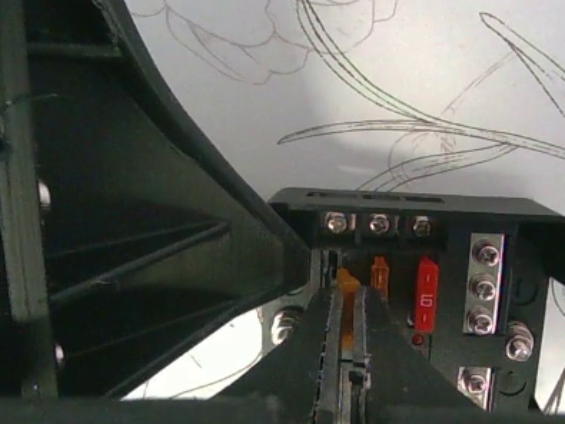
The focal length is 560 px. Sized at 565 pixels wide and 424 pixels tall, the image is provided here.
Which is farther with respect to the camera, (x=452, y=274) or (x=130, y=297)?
(x=452, y=274)

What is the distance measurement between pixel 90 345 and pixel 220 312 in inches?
1.21

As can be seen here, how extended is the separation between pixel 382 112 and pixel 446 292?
59 millimetres

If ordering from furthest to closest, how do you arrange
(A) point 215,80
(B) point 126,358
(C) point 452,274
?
1. (A) point 215,80
2. (C) point 452,274
3. (B) point 126,358

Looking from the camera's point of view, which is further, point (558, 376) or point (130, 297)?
point (558, 376)

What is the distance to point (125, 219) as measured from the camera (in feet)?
0.377

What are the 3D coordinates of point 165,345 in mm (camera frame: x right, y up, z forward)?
(-24, -28, 120)

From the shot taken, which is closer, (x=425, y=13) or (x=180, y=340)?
(x=180, y=340)

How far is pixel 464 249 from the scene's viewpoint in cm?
15.3

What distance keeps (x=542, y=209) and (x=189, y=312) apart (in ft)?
0.331

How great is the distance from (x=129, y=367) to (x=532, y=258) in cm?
11.2

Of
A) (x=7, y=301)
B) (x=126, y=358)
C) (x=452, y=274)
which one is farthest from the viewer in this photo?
(x=452, y=274)

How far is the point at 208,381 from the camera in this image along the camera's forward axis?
198 mm

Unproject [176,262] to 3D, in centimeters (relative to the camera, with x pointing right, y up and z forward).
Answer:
(-2.2, -1.1, 12.5)

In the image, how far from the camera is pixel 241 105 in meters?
0.179

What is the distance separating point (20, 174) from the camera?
0.278 ft

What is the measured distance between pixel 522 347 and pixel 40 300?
0.416ft

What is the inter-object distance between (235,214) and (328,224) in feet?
0.108

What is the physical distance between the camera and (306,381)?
83 millimetres

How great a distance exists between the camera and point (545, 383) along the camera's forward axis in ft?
0.595

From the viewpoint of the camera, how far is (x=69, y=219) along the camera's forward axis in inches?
4.21

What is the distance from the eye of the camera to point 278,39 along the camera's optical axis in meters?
0.174

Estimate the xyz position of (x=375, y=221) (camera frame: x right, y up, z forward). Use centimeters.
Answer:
(2.6, -0.3, 15.5)
